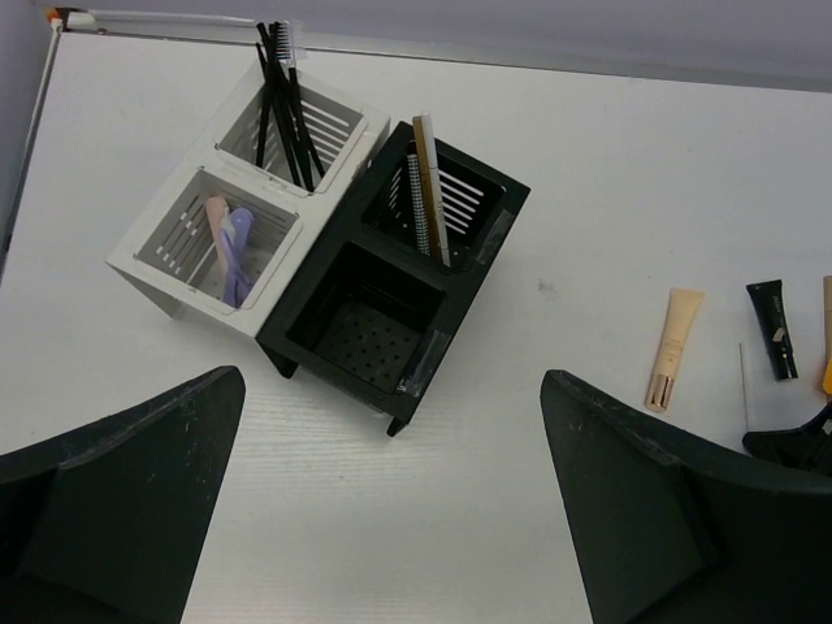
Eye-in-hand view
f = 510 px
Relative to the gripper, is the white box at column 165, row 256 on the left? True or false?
True
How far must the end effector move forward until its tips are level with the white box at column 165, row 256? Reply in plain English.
Counting only the direction the gripper points, the white box at column 165, row 256 is ahead of the jaw tips by 0.170 m.
